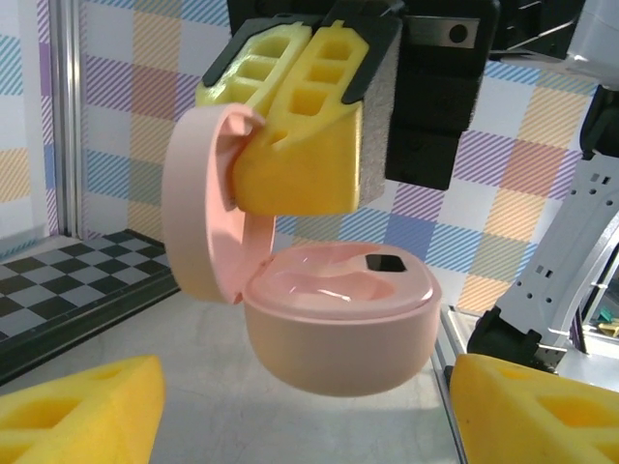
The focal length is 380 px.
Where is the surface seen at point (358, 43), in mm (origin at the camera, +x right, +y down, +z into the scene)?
(16, -55, 110)

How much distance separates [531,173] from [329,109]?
2.318ft

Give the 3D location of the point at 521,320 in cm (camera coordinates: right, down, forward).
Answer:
(22.8, 9.1, 39.5)

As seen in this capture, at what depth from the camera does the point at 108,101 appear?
0.72 m

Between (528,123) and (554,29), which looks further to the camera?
(528,123)

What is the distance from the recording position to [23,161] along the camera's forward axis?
66.9cm

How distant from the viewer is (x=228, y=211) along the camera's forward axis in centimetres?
9.8

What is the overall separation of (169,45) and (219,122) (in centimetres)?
70.7

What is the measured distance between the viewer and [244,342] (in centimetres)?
53.9

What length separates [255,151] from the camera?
9.6 cm

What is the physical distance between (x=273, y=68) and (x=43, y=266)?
581 mm

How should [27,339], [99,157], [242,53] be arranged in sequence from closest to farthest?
1. [242,53]
2. [27,339]
3. [99,157]

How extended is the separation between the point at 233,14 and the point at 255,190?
0.309 ft

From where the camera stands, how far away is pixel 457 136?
14.5cm

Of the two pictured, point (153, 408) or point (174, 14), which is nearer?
point (153, 408)

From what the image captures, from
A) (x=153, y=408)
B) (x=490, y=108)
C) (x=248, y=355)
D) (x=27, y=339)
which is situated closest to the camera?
(x=153, y=408)

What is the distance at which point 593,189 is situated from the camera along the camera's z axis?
0.37 m

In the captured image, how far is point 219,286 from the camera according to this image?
0.10m

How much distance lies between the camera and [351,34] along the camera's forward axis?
0.372 feet

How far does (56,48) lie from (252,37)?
2.443 feet

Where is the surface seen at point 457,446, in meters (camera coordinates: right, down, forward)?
(0.177, 0.245, 0.432)

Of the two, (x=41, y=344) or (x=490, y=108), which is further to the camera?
(x=490, y=108)

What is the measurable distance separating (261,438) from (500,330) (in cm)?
28.2
